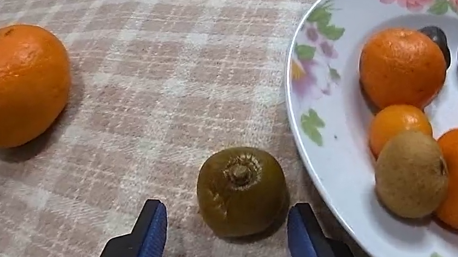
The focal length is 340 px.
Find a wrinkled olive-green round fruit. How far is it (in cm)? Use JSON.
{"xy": [242, 191], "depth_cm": 10.8}
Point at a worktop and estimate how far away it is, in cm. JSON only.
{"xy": [167, 42], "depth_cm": 19.8}
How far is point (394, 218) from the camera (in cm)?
9.6
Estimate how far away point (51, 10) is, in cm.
25.1
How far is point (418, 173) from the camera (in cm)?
8.5
